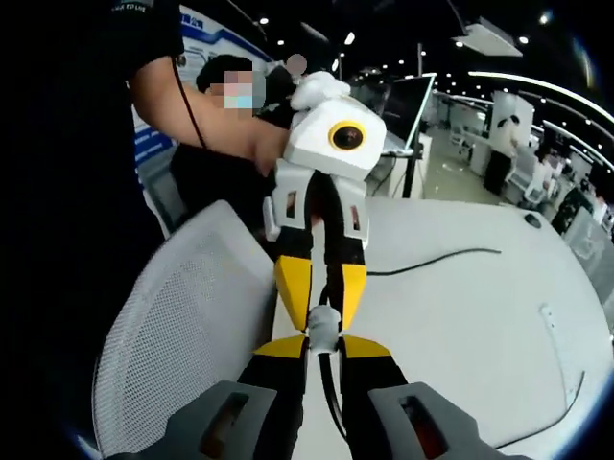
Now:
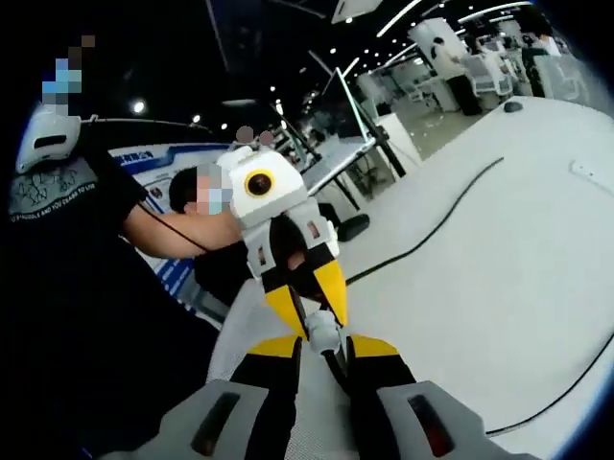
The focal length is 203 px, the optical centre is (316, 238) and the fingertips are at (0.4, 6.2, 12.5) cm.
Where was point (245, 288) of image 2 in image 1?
[214, 208]
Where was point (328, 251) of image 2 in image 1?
[361, 251]
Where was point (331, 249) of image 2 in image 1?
[363, 250]
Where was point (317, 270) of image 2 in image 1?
[346, 265]
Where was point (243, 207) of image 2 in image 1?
[310, 142]
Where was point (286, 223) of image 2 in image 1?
[329, 188]
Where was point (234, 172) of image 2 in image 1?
[331, 105]
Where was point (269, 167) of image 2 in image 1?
[367, 130]
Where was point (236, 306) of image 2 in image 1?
[197, 221]
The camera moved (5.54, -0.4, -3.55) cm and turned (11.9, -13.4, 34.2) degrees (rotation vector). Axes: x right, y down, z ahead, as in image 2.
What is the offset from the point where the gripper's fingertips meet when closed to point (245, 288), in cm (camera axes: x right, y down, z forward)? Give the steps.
Match in image 1: (214, 208)
Lens distortion: too large to triangulate
Depth ≈ 32.7 cm
Right of the camera ≈ -12.2 cm
Down from the camera ≈ 8.8 cm
From the fingertips = (right, down, depth) - fingertips = (-12.2, 8.8, 32.7) - (0.4, 6.2, 12.5) = (-12.6, 2.6, 20.2) cm
Would closing now pinch that exact spot? no
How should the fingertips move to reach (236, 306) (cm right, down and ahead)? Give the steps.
Match in image 1: (197, 221)
Lens distortion: too large to triangulate
Depth ≈ 30.1 cm
Right of the camera ≈ -13.0 cm
Down from the camera ≈ 11.2 cm
From the fingertips = (right, down, depth) - fingertips = (-13.0, 11.2, 30.1) - (0.4, 6.2, 12.5) = (-13.4, 5.0, 17.6) cm
Would closing now pinch that exact spot? no
